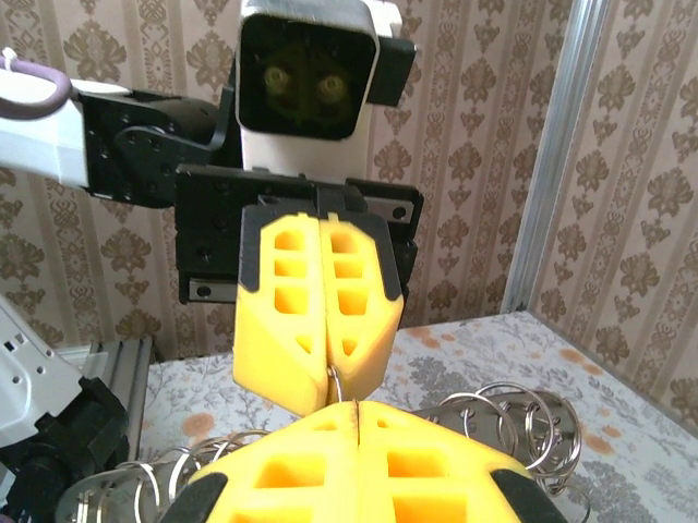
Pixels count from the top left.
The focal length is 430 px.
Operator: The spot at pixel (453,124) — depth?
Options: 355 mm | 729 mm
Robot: 729 mm
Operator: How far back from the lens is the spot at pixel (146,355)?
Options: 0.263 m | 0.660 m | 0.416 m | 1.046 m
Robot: 0.660 m
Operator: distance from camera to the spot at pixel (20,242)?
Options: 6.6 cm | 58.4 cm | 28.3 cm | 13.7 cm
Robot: 58.4 cm
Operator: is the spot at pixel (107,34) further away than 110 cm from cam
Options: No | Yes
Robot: No
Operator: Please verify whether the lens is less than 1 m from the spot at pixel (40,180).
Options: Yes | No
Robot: Yes
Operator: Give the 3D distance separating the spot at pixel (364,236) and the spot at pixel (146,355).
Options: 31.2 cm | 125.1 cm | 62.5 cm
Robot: 62.5 cm
